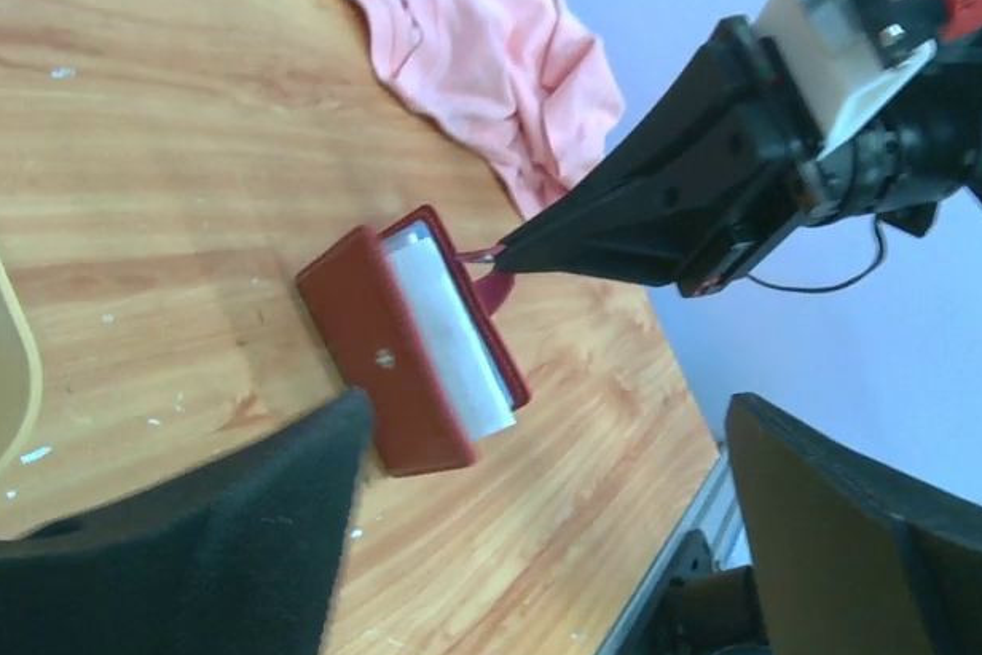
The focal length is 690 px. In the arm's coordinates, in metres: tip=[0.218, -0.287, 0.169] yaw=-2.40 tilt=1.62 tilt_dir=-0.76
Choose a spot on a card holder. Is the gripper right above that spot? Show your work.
Card holder: pixel (351, 290)
Going straight down, the gripper lands at: (150, 588)
Error right in the image ≈ 0.012 m
Error up in the image ≈ 0.126 m
Image right, in the arm's axes = (cos(yaw), sin(yaw)) = (cos(-2.40), sin(-2.40)) = (-0.737, -0.675)
Image up, in the arm's axes = (-sin(yaw), cos(yaw)) = (0.675, -0.737)
Move = error right × image right + error up × image up = 0.012 × (-0.737, -0.675) + 0.126 × (0.675, -0.737) = (0.076, -0.101) m
New position = tip + move = (0.218, -0.287) + (0.076, -0.101) = (0.294, -0.388) m
Distance to move = √(0.076² + (-0.101)²) = 0.126 m
Lined up (within 0.02 m)? 0.126 ≥ 0.02, so no
